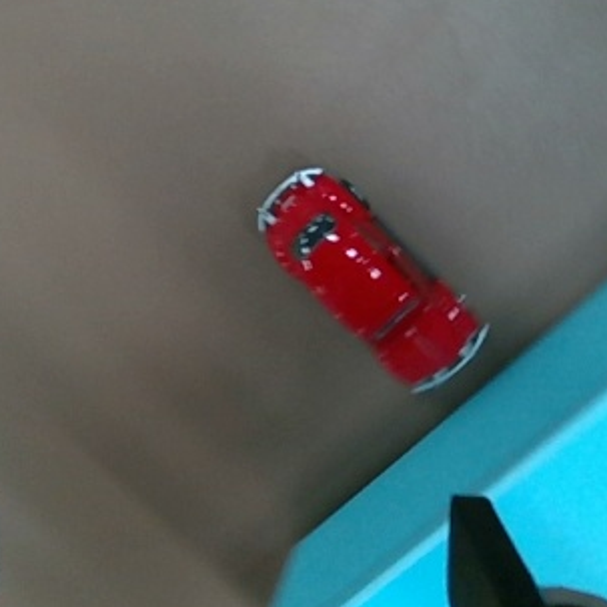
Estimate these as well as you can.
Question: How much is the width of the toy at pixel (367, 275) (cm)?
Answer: About 4.4 cm.

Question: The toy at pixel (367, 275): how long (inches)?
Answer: About 4.4 in.

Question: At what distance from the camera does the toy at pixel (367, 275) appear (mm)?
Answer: About 325 mm.

